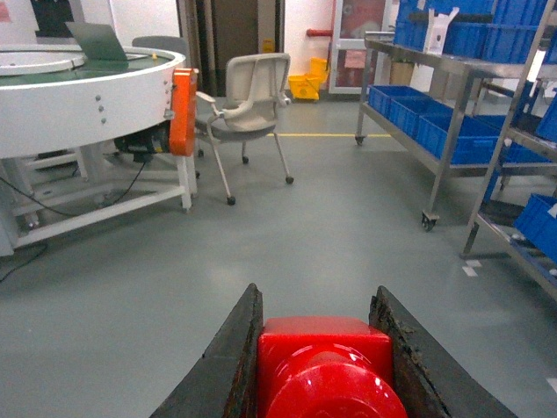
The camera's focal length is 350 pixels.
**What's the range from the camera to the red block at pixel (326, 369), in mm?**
About 67 mm

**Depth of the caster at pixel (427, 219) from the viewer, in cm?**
About 198.5 cm

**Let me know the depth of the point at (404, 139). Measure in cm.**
About 228.8 cm

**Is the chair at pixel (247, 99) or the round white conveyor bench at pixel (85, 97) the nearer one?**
The round white conveyor bench

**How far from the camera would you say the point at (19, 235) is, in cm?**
About 159.1 cm

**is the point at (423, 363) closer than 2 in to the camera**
No

